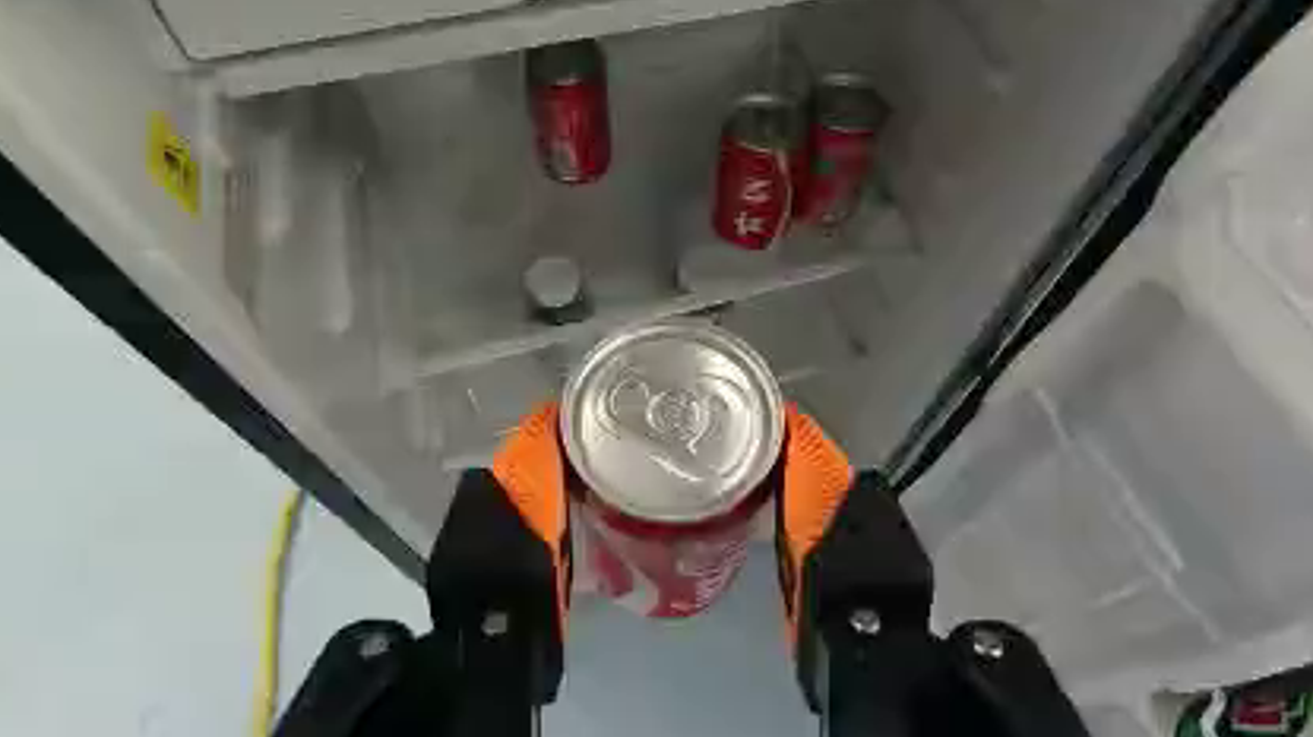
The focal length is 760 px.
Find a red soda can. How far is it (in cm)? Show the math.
Location: (754, 159)
Edge pixels: (748, 248), (763, 94)
Size in pixels = sqrt((763 - 748)^2 + (248 - 94)^2) = 155 px
Actual size ≈ 10.6 cm
Distance from the camera = focal length * actual size / size in pixels = 760 * 10.6 / 155 = 52.0 cm
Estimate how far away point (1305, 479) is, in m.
0.266
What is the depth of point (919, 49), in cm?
49.0
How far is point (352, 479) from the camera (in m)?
0.432
